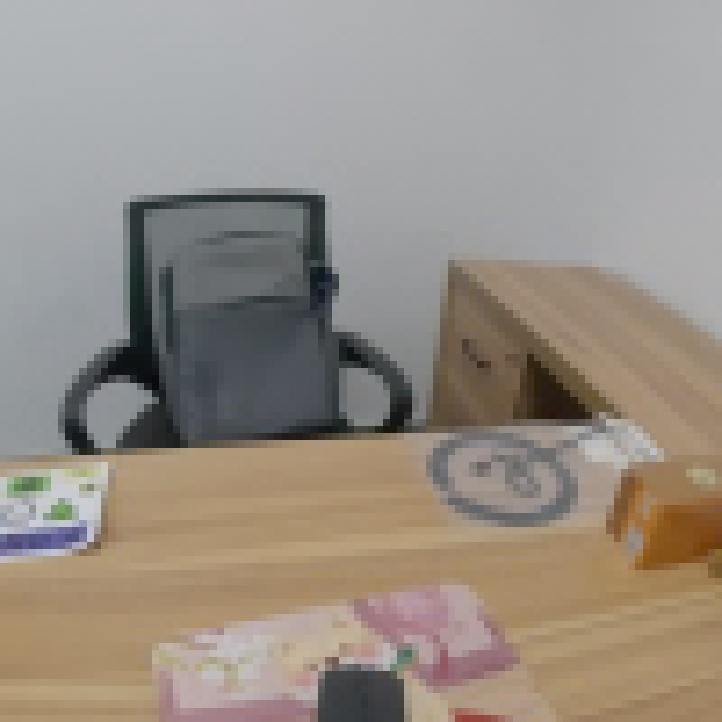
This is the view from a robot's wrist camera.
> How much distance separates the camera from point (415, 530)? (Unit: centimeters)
The range from the camera to point (415, 530) is 55 cm.
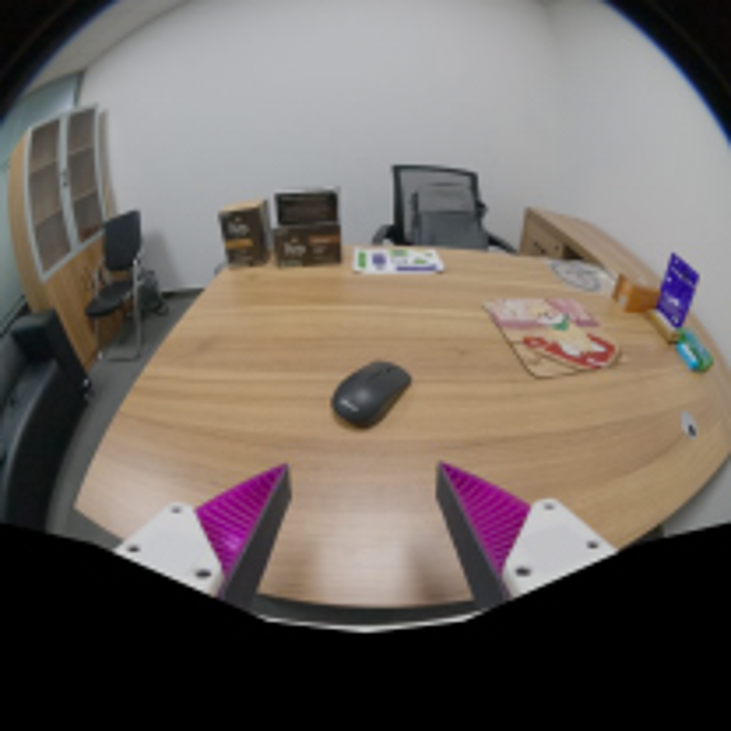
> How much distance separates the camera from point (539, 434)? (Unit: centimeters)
The range from the camera to point (539, 434) is 32 cm.
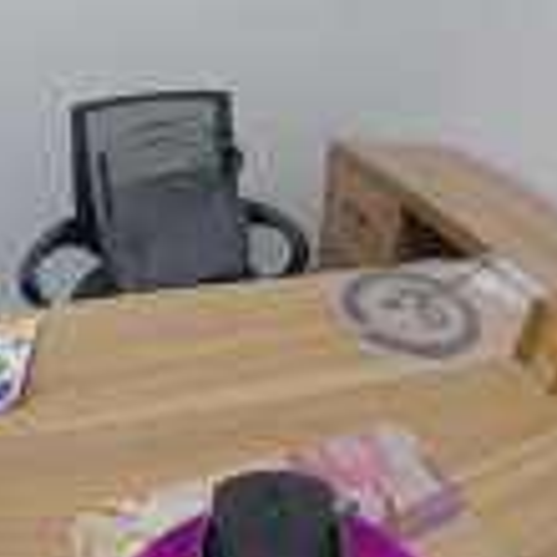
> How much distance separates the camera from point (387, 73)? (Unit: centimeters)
The range from the camera to point (387, 73) is 150 cm.
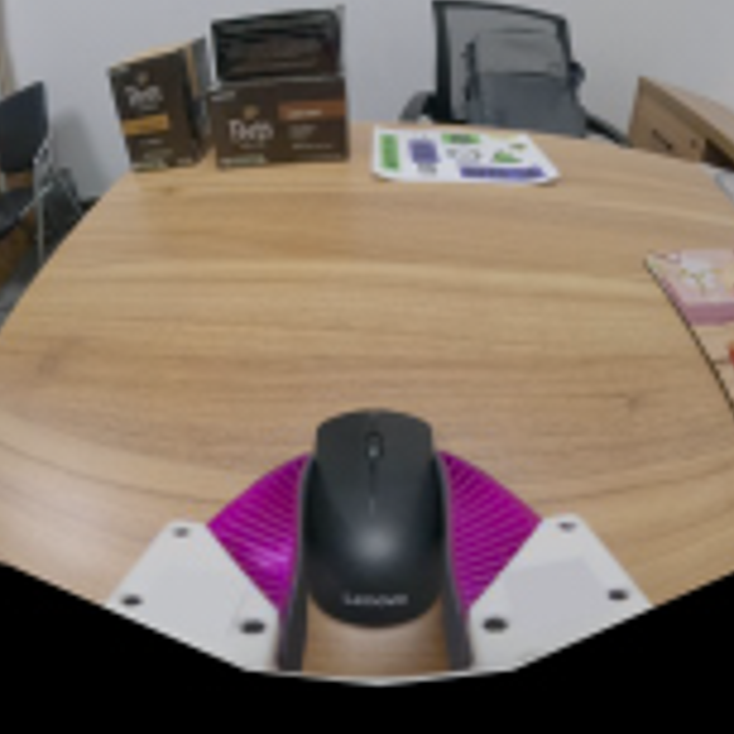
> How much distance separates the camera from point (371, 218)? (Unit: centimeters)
The range from the camera to point (371, 218) is 34 cm.
